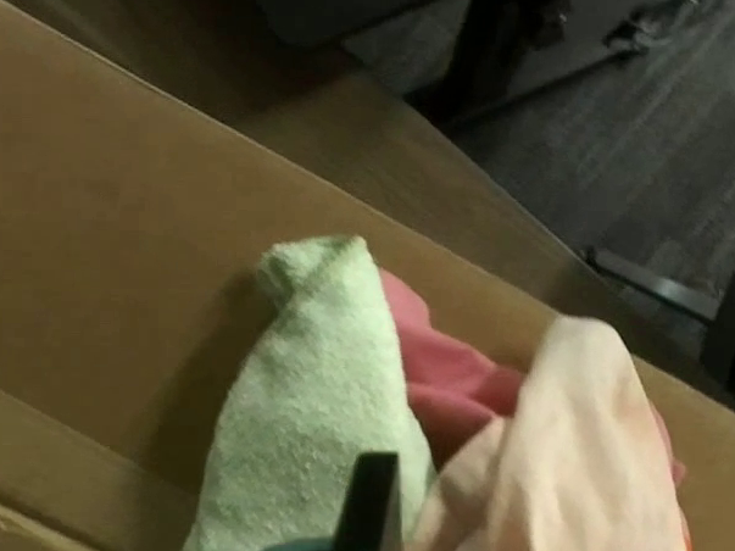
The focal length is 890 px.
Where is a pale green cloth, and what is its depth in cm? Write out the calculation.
Location: (316, 410)
Edges: (225, 400), (430, 456)
Apparent size = sqrt((430 - 225)**2 + (456 - 400)**2) = 213 px
Actual size ~ 7.8 cm
Depth = focal length * actual size / apparent size = 890 * 7.8 / 213 = 32.6 cm
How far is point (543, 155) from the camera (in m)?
1.40
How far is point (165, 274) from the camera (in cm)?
36.5
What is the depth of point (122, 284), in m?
0.36
